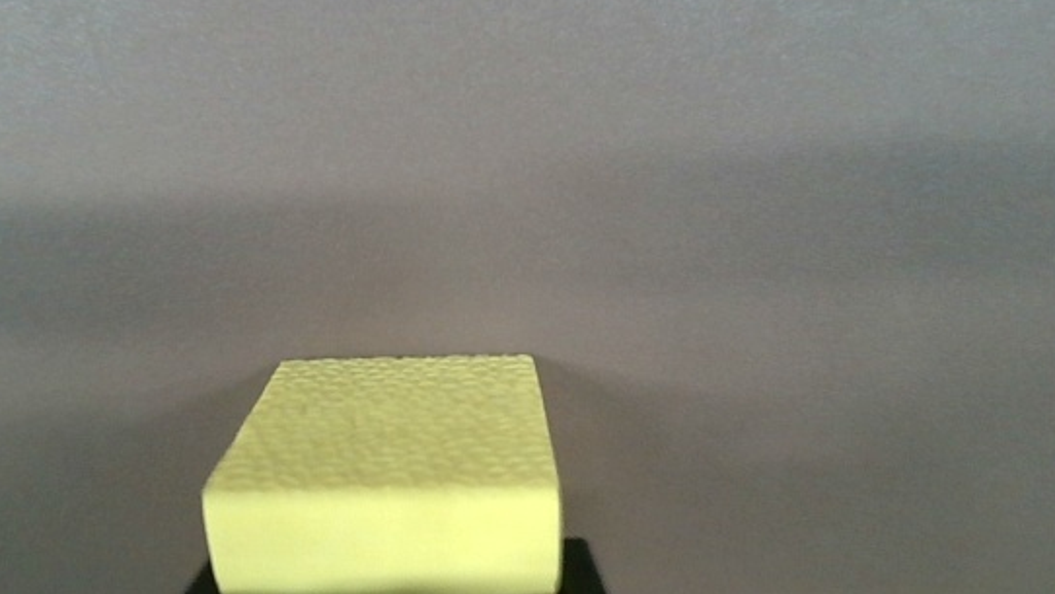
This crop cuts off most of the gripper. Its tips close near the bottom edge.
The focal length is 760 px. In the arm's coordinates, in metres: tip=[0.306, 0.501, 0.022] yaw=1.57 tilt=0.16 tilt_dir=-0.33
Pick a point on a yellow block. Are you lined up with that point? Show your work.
Yellow block: pixel (388, 544)
Spot straight below the gripper: (405, 567)
Error right in the picture ≈ 0.002 m
Error up in the picture ≈ 0.029 m
Picture right, in the arm's axes = (cos(yaw), sin(yaw)) = (cos(1.57), sin(1.57)) = (0.001, 1.000)
Picture up, in the arm's axes = (-sin(yaw), cos(yaw)) = (-1.000, 0.001)
Move = error right · picture right + error up · picture up = 0.002 · (0.001, 1.000) + 0.029 · (-1.000, 0.001) = (-0.029, 0.002) m
Target = tip + move = (0.306, 0.501) + (-0.029, 0.002) = (0.277, 0.503) m
Distance to move = √((-0.029)² + 0.002²) = 0.029 m
Lined up (within 0.02 m)? 0.029 ≥ 0.02, so no
